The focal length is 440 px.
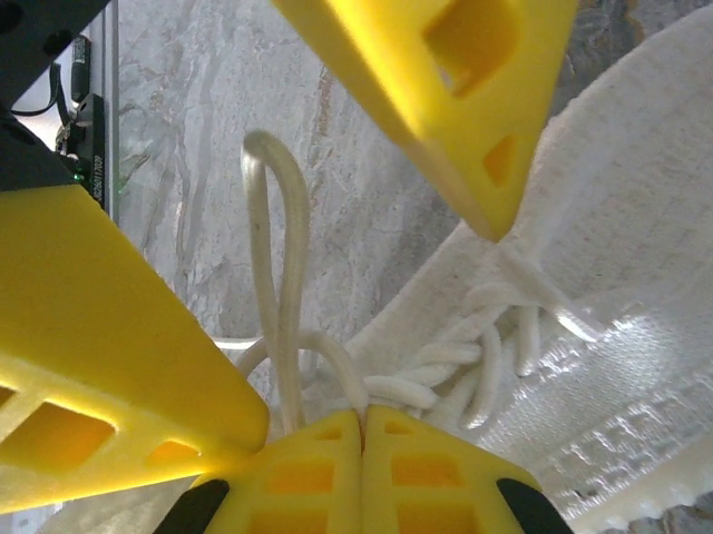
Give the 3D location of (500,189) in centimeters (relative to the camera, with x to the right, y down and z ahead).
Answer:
(2.0, -1.1, 6.2)

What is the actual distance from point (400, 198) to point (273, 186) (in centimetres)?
8.0

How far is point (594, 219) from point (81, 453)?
121mm

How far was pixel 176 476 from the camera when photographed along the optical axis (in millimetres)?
66

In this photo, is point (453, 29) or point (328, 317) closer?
point (453, 29)

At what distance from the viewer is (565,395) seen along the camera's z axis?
4.12 inches

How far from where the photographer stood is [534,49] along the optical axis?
52mm

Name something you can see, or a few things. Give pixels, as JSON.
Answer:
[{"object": "white lace", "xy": [345, 372]}]

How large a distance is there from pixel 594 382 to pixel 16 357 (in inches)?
4.33

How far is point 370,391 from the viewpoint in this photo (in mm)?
105

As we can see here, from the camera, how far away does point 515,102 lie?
55 millimetres

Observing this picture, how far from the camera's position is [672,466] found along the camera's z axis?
95 mm

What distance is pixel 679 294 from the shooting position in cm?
9.7

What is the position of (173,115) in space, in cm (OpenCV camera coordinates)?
(-13.4, -11.1, 31.3)

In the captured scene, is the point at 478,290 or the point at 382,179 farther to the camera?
the point at 382,179

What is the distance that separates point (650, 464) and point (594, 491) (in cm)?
1.4

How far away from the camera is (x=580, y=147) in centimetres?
11.0

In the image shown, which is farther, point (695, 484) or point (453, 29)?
point (695, 484)
